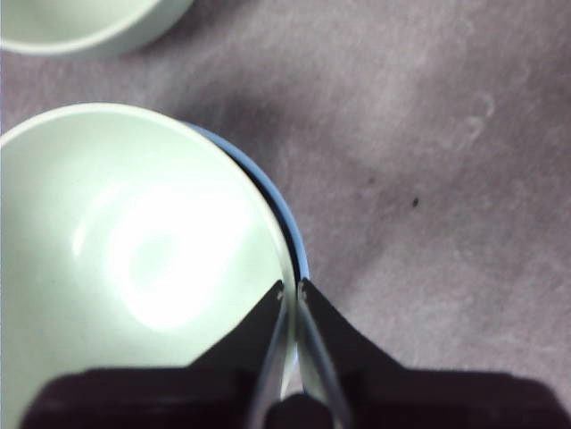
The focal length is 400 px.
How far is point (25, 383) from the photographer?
14.9 centimetres

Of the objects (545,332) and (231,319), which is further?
(545,332)

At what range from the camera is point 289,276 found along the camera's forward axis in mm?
121

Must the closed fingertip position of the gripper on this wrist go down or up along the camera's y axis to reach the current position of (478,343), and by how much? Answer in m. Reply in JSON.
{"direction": "down", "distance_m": 0.038}

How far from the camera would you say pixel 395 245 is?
0.202 metres

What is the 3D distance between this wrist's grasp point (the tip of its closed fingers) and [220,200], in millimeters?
54

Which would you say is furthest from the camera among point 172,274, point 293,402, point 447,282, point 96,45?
point 447,282

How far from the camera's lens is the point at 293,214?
207 mm

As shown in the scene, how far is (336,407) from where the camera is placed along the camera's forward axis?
7.5cm

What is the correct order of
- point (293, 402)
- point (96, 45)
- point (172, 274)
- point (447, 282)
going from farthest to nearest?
point (447, 282) → point (172, 274) → point (96, 45) → point (293, 402)

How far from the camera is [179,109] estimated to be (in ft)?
0.695

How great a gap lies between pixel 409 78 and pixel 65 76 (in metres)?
0.181

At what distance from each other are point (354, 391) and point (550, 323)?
176 mm

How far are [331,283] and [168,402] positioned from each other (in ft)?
0.517

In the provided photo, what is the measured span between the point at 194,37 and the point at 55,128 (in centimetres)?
10.3

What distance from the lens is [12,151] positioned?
0.439 ft

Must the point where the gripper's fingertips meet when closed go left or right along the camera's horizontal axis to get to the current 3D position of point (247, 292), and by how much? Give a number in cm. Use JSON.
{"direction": "left", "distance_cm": 1.8}

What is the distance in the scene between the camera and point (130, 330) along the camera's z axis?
0.177 m

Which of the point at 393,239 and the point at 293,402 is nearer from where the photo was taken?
the point at 293,402

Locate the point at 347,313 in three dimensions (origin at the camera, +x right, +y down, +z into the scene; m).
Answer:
(0.028, 0.051, 0.205)

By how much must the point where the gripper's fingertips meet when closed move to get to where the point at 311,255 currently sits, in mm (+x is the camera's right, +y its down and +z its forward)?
(10, -4, 73)

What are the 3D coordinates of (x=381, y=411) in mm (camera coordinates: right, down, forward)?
(12, 26, 53)

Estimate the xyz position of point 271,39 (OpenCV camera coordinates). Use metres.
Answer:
(-0.011, -0.088, 0.206)

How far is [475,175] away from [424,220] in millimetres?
32

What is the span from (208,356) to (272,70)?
0.160 meters

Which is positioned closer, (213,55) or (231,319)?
(231,319)

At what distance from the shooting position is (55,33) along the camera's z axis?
19.6cm
